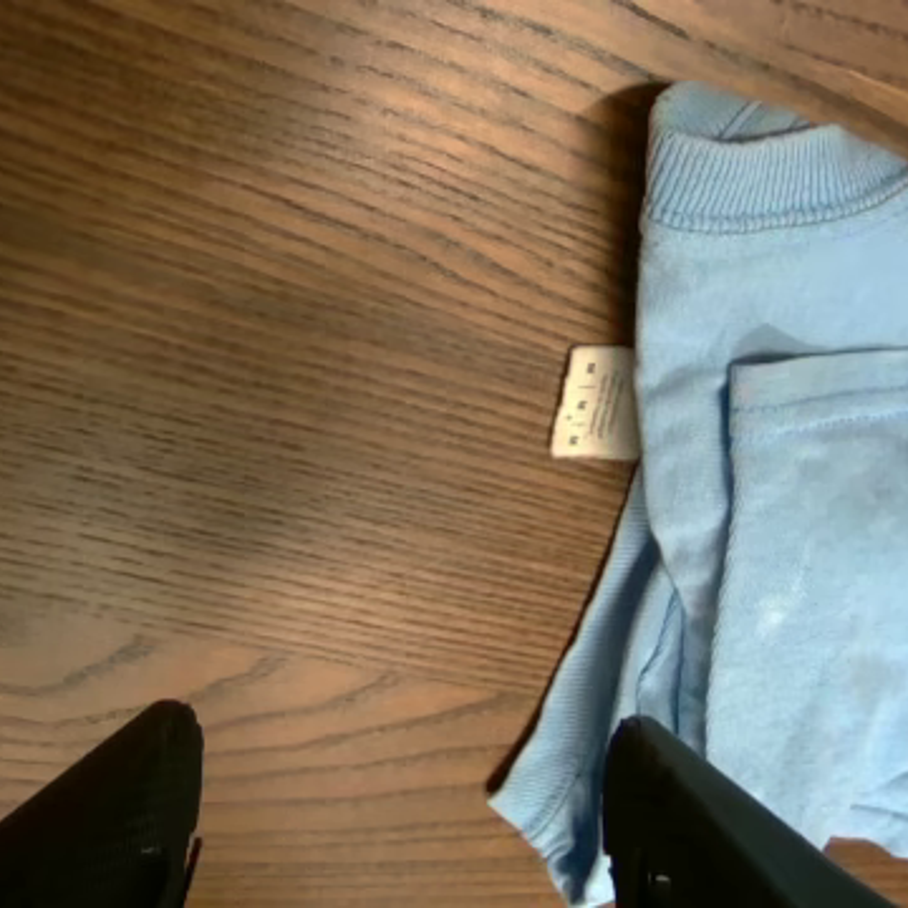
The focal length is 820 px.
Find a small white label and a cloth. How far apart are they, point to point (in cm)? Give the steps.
Small white label: at (593, 432), depth ≈ 18.8 cm
Cloth: at (901, 609), depth ≈ 19.7 cm
Gap across the image ≈ 8.8 cm
Depth gap = 19.7 - 18.8 = 0.9 cm
Distance = √(gap across the image² + depth gap²) = √(8.8² + 0.9²) = 8.8 cm
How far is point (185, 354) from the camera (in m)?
0.168
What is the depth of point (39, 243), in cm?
15.5
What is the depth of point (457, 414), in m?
0.182
